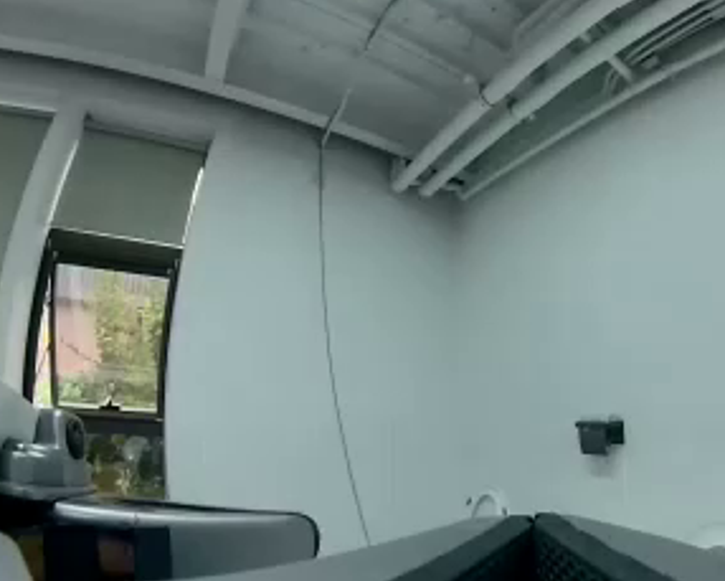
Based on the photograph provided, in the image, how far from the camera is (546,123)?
6.250 feet

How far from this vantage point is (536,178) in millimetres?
1889

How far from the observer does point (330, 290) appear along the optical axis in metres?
2.218

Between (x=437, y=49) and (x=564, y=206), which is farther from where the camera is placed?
(x=437, y=49)

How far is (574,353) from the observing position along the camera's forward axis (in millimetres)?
1460

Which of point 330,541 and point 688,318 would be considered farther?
point 330,541

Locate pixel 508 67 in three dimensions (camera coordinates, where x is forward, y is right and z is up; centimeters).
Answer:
(144.6, 53.0, 95.7)

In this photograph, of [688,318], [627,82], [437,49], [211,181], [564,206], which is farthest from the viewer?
[211,181]

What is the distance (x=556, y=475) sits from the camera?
1.434 meters

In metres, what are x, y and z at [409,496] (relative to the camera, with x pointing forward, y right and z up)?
(1.992, 0.192, -1.128)

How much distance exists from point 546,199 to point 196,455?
6.815 feet

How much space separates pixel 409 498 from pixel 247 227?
1683mm

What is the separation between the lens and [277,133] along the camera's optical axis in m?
2.378

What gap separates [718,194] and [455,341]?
5.614 feet

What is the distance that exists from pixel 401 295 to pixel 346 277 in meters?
0.343

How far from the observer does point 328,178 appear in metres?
2.404

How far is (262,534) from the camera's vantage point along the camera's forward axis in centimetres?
13.5

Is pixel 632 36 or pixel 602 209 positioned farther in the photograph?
pixel 602 209

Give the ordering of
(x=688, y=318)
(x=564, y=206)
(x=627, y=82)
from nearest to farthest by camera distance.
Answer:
1. (x=688, y=318)
2. (x=627, y=82)
3. (x=564, y=206)

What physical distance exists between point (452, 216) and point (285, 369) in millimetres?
1458

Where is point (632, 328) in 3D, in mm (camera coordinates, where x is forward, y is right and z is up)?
(1196, 996, -132)

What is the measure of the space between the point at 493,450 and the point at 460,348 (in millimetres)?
668

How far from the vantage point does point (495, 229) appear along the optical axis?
2158 millimetres
